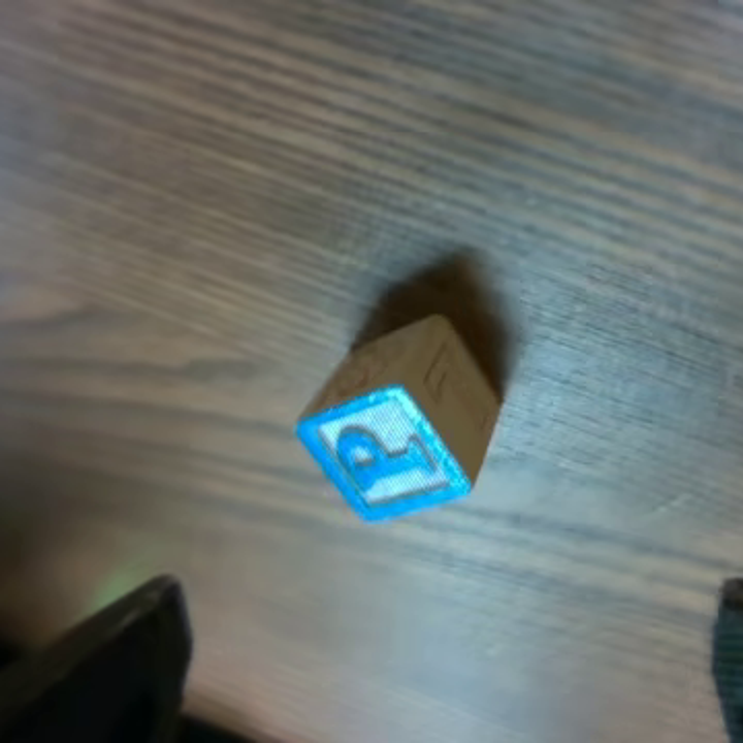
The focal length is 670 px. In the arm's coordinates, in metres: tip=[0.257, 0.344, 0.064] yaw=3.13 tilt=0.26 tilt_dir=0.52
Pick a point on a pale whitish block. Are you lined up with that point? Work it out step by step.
Pale whitish block: pixel (397, 424)
Where the gripper would land: (519, 361)
Error right in the image ≈ -0.019 m
Error up in the image ≈ 0.001 m
Image right, in the arm's axes = (cos(yaw), sin(yaw)) = (cos(3.13), sin(3.13)) = (-1.000, 0.012)
Image up, in the arm's axes = (-sin(yaw), cos(yaw)) = (-0.012, -1.000)
Move = error right · image right + error up · image up = -0.019 · (-1.000, 0.012) + 0.001 · (-0.012, -1.000) = (0.019, -0.001) m
Target = tip + move = (0.257, 0.344) + (0.019, -0.001) = (0.276, 0.343) m
Distance to move = √(0.019² + (-0.001)²) = 0.019 m
Lined up (within 0.02 m)? 0.019 < 0.02, so yes
